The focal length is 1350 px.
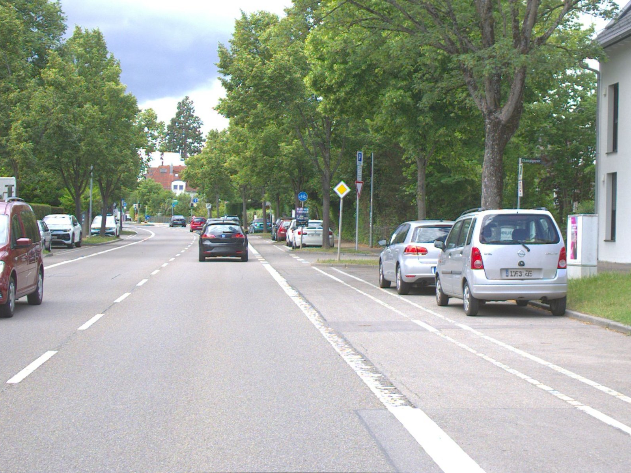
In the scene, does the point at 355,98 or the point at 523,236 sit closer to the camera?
the point at 523,236

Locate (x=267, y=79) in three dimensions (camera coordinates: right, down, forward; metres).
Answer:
(-1.94, -6.35, 54.74)

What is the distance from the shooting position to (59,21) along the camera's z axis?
205 feet

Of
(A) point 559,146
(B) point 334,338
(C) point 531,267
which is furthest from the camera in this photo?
(A) point 559,146

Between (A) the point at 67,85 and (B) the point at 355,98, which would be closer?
(B) the point at 355,98

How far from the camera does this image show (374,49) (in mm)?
40545

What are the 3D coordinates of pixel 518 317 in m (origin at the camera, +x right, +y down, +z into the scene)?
(3.17, 1.25, 21.13)

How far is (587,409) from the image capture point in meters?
11.0

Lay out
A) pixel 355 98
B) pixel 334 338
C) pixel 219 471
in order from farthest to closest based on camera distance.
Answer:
pixel 355 98 > pixel 334 338 > pixel 219 471

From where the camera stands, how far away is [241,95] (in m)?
58.1

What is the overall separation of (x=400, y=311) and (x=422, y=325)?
269 cm

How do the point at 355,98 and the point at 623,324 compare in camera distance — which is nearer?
the point at 623,324

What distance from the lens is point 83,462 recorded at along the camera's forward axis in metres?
8.62

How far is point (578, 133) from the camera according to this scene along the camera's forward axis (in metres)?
57.3

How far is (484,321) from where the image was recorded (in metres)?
20.4

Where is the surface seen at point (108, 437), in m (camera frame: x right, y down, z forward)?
(-1.45, 1.40, 9.43)

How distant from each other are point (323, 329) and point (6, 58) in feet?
121

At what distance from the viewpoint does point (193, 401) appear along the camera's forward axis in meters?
11.3

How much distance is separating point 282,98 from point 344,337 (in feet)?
125

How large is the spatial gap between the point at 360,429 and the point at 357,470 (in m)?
1.61

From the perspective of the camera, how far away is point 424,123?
4219 cm

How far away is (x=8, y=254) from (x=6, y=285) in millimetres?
541

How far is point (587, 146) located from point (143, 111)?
27083 mm
